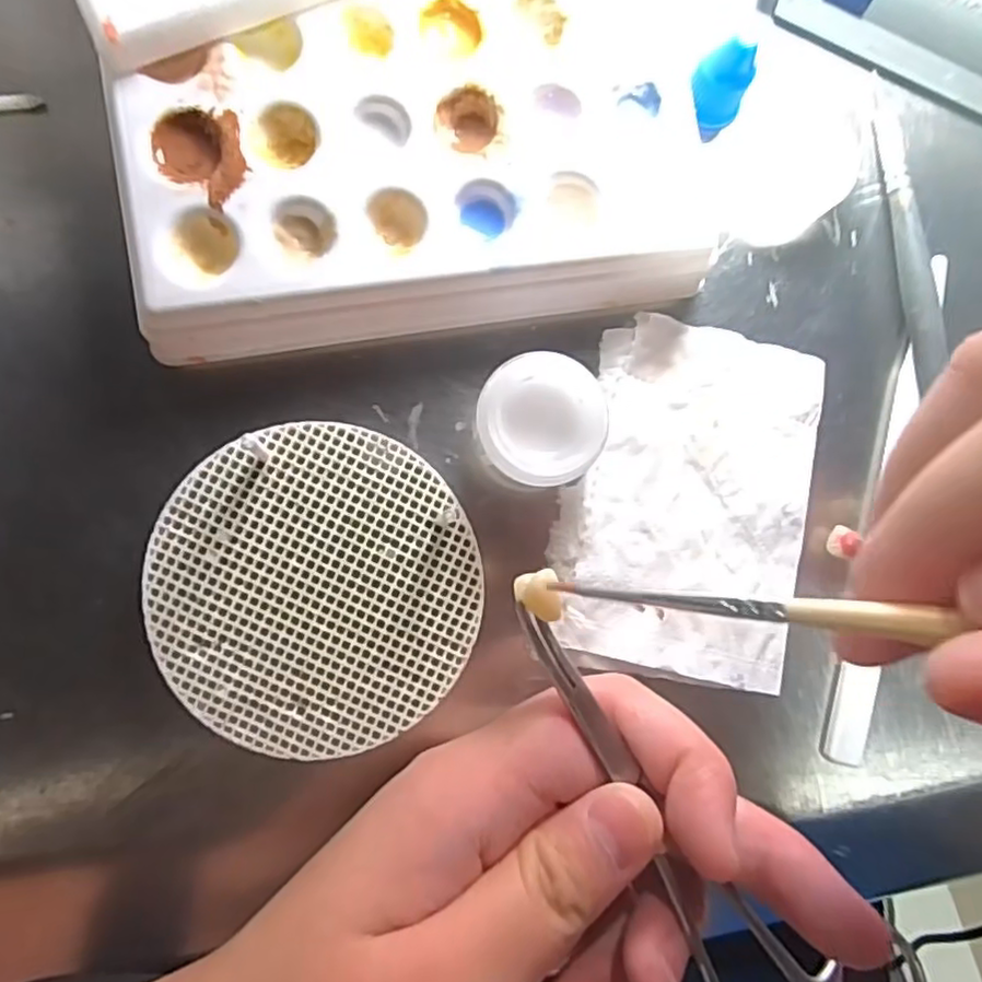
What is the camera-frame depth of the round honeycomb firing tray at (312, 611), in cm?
17.2
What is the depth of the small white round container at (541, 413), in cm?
17.6
